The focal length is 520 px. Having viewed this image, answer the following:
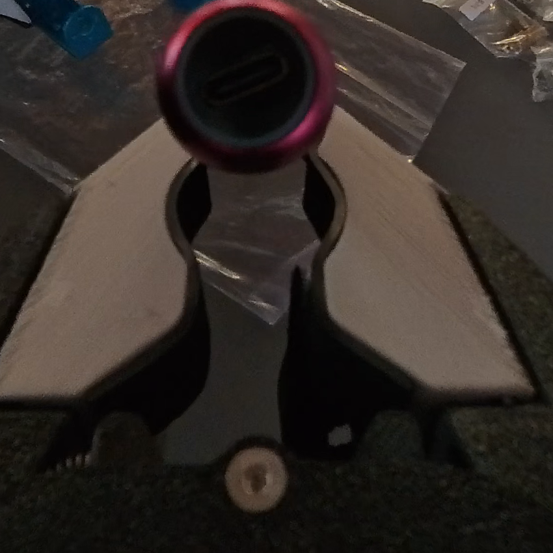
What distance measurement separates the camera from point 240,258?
0.756 ft

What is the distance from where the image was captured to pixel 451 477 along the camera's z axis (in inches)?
2.31

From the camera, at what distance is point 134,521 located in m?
0.056

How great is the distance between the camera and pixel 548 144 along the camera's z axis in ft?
0.838

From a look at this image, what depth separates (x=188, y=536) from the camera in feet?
0.180

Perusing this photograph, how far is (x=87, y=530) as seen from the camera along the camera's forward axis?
0.055 meters

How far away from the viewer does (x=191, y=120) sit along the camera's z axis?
0.073 meters

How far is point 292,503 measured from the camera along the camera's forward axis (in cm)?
5.7
